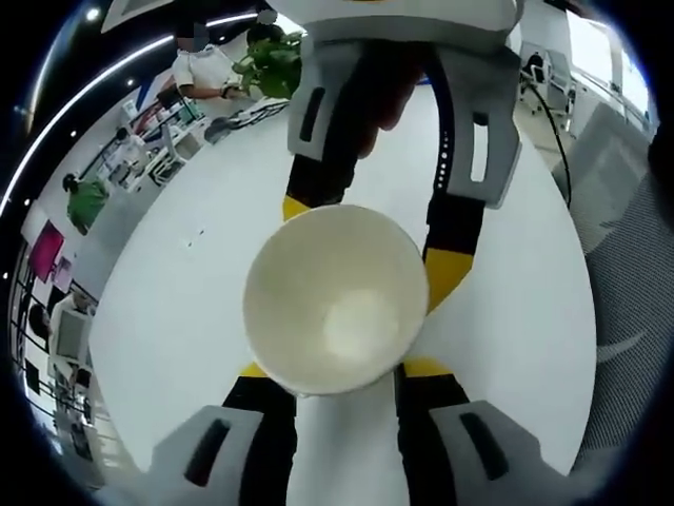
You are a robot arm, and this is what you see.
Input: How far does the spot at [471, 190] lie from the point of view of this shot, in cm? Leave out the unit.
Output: 8.3
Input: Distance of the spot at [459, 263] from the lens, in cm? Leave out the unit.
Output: 9.8
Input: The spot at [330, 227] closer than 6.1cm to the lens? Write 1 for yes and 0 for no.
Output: 0
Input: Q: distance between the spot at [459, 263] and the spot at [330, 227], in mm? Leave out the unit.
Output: 65
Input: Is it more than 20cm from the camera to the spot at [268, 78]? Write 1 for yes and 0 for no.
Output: 1
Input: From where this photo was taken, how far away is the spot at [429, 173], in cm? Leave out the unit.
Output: 28.5
